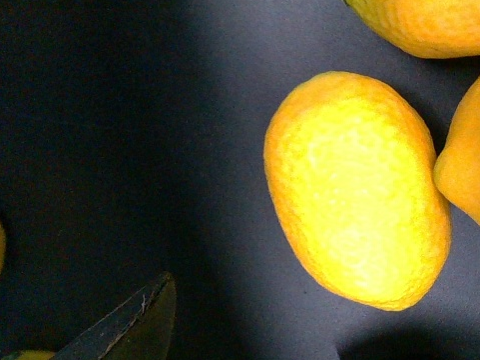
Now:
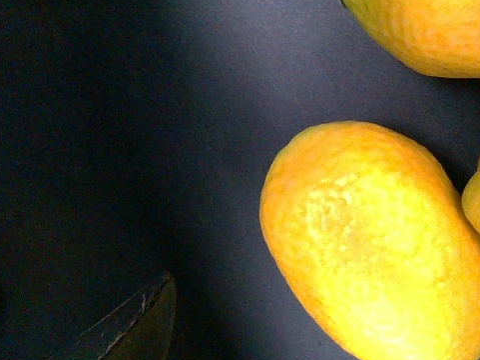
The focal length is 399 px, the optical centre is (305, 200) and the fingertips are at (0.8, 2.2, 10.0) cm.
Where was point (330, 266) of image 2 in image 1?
[319, 201]
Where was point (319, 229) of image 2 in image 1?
[315, 165]
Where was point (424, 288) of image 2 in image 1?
[391, 228]
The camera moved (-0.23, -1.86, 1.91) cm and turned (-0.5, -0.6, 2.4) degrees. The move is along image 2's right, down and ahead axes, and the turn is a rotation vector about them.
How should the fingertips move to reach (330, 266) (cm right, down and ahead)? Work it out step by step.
Same point in image 1: (319, 201)
Lens distortion: small
With the camera's turn undone = (319, 201) rotated by (0.5, 0.6, -2.4) degrees = (323, 197)
Parallax in y = 197 - 266 = -69 px
Pixels from centre = 197 - 200 = -3 px
Depth = (focal length * move down - pixels from centre * move ahead) / parallax = (399 * (-1.86) - (-3) * 1.91) / (-69) = (-742.14 - (-5.73)) / (-69) = -736.41 / (-69) = 10.7 cm
Right of the camera = (x - centre x) * depth / focal length = (330 - 305) * 10.7 / 399 = 0.7 cm
Down from the camera = (y - centre y) * depth / focal length = (266 - 200) * 10.7 / 399 = 1.8 cm
From the fingertips = (right, down, depth) - fingertips = (0.7, 1.8, 10.7) - (0.8, 2.2, 10.0) = (-0.1, -0.4, 0.7) cm
Is that point where the fingertips would close? maybe
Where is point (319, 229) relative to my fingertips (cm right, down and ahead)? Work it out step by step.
Same point in image 1: (315, 165)
Lens distortion: small
With the camera's turn undone = (315, 165) rotated by (0.5, 0.6, -2.4) degrees = (318, 161)
Parallax in y = 161 - 229 = -68 px
Pixels from centre = 161 - 200 = -39 px
Depth = (focal length * move down - pixels from centre * move ahead) / parallax = (399 * (-1.86) - (-39) * 1.91) / (-68) = (-742.14 - (-74.49)) / (-68) = -667.65 / (-68) = 9.8 cm
Right of the camera = (x - centre x) * depth / focal length = (319 - 305) * 9.8 / 399 = 0.3 cm
Down from the camera = (y - centre y) * depth / focal length = (229 - 200) * 9.8 / 399 = 0.7 cm
From the fingertips = (right, down, depth) - fingertips = (0.3, 0.7, 9.8) - (0.8, 2.2, 10.0) = (-0.5, -1.5, -0.2) cm
Is that point where the fingertips would close? maybe
